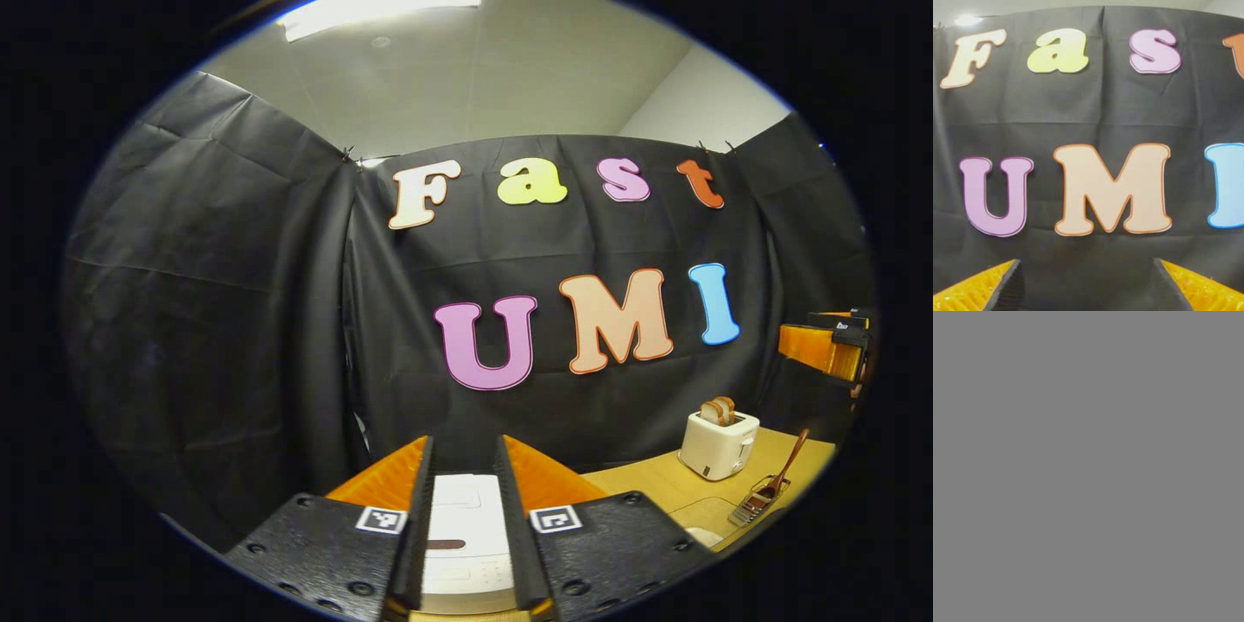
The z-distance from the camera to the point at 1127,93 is 87.1cm.
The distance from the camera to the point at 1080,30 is 95.6cm.
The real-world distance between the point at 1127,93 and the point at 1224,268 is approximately 75.8cm.
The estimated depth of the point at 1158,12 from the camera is 101.3cm.
